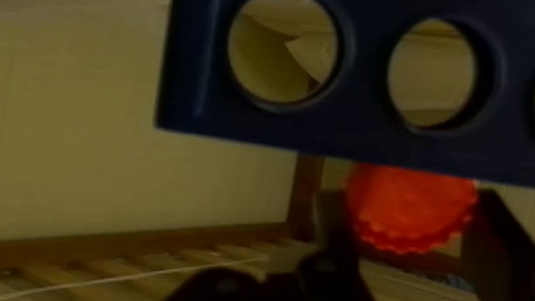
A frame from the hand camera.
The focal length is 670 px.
[request] Would you mind estimating how wide the orange disc is? Tell me briefly.
[reply] 0.8 inches
[request] Along whichever side is longest, how long is the orange disc? Tell me briefly.
[reply] It measures roughly 1.1 inches.
[request] Please tell me the depth of the orange disc as seen from the camera. Tell me briefly.
[reply] Close to 6.2 inches.
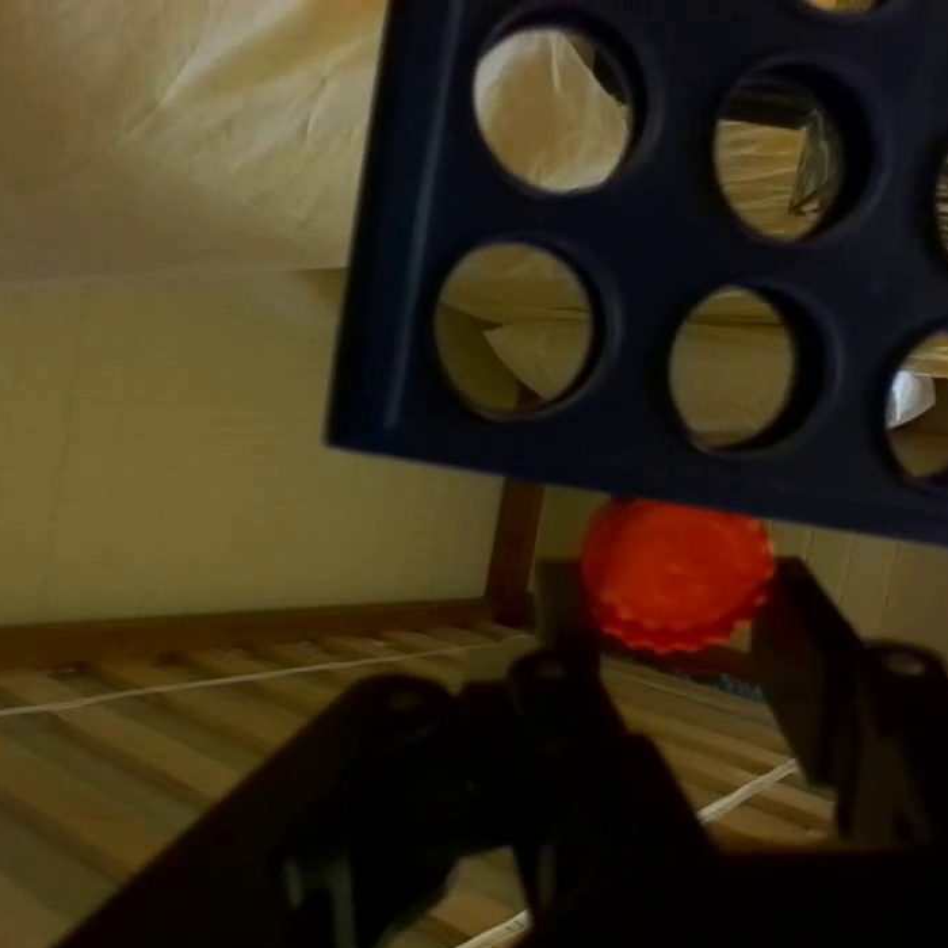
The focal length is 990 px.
[request] Please tell me the depth of the orange disc as seen from the camera. Tell me briefly.
[reply] Close to 6.1 inches.
